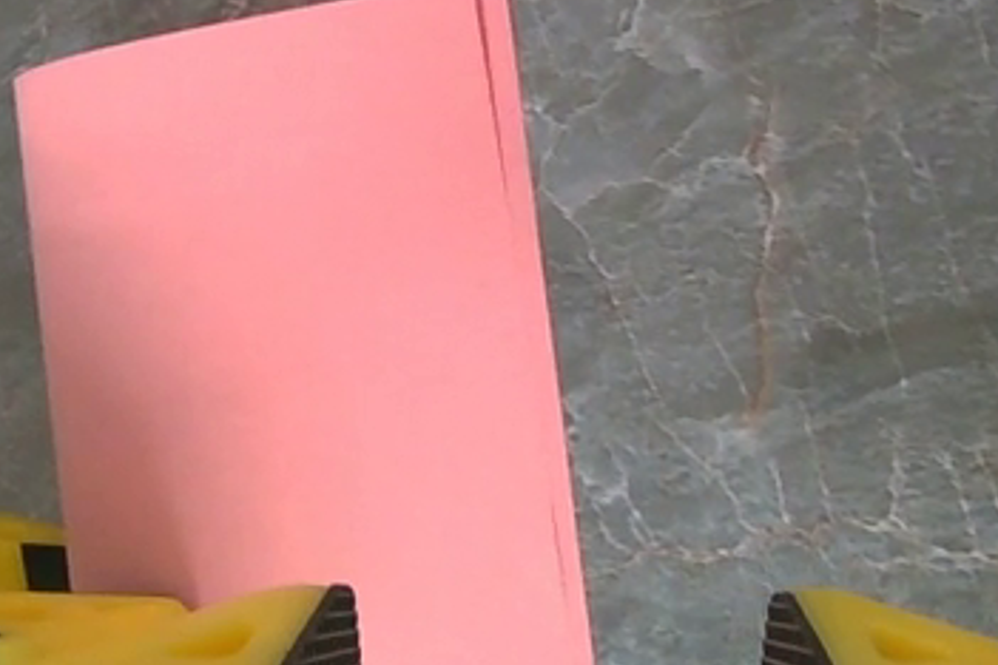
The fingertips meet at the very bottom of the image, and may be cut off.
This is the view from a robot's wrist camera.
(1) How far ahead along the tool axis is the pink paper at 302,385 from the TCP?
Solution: Approx. 7.8 cm.
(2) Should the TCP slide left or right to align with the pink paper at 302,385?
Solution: Left.
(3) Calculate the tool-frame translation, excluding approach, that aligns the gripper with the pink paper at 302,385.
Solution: Left 4.1 cm; down 2.8 cm.
